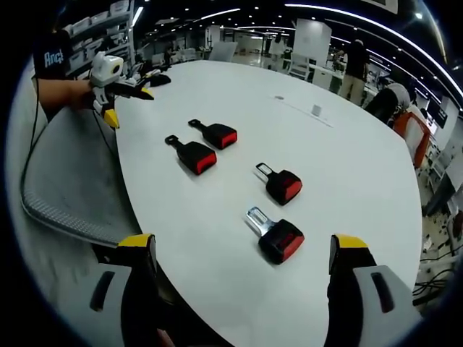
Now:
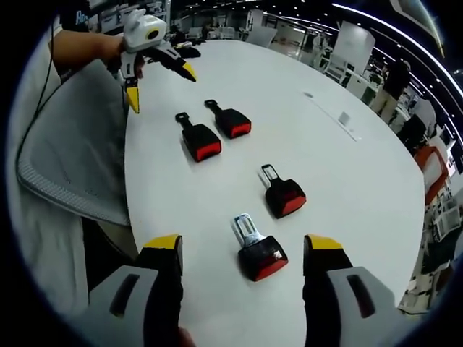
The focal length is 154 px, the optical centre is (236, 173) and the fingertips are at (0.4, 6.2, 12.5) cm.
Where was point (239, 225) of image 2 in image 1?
[252, 218]
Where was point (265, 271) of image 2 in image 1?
[287, 252]
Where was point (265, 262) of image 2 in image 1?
[284, 244]
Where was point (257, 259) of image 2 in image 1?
[276, 243]
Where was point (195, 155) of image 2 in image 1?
[195, 169]
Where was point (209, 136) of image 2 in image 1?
[203, 151]
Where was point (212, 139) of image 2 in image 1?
[206, 153]
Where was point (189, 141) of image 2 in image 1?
[186, 158]
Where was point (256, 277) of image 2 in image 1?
[280, 261]
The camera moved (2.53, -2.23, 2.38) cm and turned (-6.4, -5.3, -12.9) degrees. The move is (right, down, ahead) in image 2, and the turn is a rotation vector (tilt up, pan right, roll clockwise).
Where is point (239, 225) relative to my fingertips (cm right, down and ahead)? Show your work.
In image 1: (252, 218)
Lens distortion: small
Corrected for the turn = (252, 218) rotated by (6.4, 5.3, 12.9) degrees = (257, 204)
Shift in y = 204 - 225 = -21 px
Pixels from centre = 204 - 173 = 31 px
Depth = (focal length · move down - pixels from centre · move ahead) / shift = (154 · (-2.23) - 31 · 2.38) / (-21) = (-343.42 - 73.78) / (-21) = -417.2 / (-21) = 19.9 cm
Right of the camera ≈ 0.5 cm
Down from the camera ≈ 7.1 cm
From the fingertips = (right, down, depth) - fingertips = (0.5, 7.1, 19.9) - (0.4, 6.2, 12.5) = (0.1, 0.9, 7.4) cm
Between the fingers? no
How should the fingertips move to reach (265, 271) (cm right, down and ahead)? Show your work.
In image 1: (287, 252)
Lens distortion: too large to triangulate
Depth ≈ 15.1 cm
Right of the camera ≈ 3.5 cm
Down from the camera ≈ 11.5 cm
From the fingertips = (right, down, depth) - fingertips = (3.5, 11.5, 15.1) - (0.4, 6.2, 12.5) = (3.1, 5.3, 2.6) cm
Between the fingers? no
